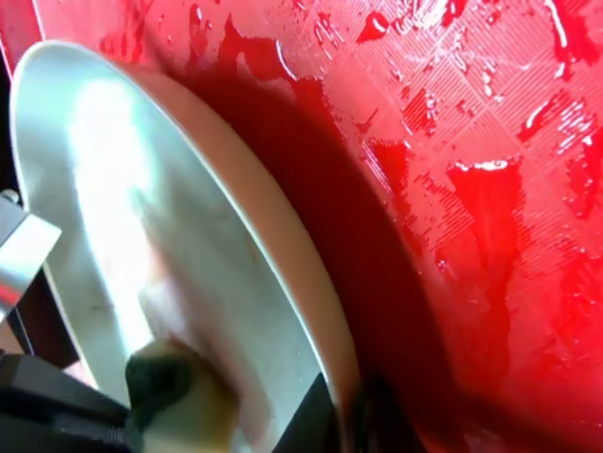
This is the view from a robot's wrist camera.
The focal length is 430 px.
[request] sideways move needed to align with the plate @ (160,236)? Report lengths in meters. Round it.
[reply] About 0.07 m to the left, I think.
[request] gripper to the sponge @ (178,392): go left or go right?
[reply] Should be left.
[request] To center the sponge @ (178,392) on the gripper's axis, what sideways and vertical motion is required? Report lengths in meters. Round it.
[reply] It's 0.06 m to the left and 0.03 m down in the gripper's frame.
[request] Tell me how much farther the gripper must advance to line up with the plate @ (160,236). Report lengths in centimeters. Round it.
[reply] Something like 6 cm.
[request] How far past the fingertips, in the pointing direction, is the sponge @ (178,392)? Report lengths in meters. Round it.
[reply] 0.03 m forward.
